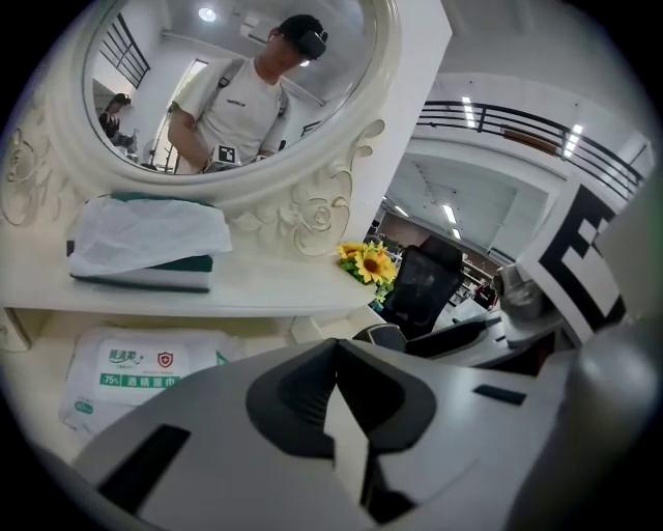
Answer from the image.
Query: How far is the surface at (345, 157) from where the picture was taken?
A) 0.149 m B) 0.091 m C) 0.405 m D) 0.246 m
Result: D
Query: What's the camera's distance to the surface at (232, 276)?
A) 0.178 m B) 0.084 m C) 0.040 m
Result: A
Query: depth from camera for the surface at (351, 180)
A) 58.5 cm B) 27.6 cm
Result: B
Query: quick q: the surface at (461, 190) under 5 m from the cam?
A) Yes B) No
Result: A
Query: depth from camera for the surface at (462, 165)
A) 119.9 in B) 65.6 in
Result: B
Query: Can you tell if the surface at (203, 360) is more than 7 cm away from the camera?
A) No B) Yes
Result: B
